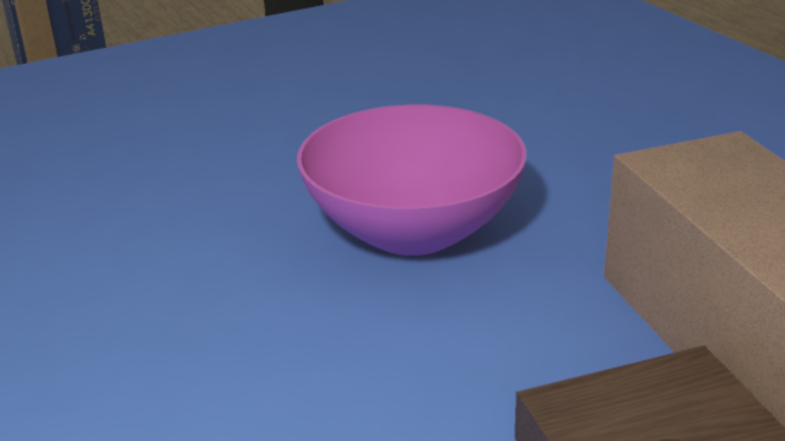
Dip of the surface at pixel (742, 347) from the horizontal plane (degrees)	90 deg
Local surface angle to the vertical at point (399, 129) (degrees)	24 deg
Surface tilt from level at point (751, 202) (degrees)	0 deg
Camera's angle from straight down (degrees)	59 deg
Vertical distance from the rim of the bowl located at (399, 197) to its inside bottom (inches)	2.9 in
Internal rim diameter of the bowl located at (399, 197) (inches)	7.0 in
